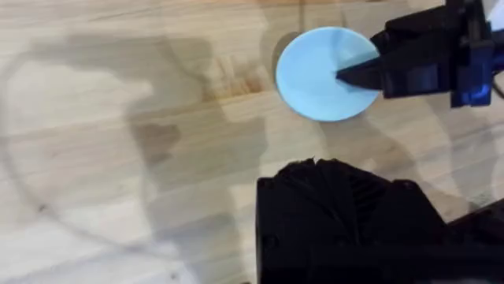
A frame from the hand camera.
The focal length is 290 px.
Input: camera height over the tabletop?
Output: 0.318 m
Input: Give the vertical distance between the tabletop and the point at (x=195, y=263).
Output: 0.000 m
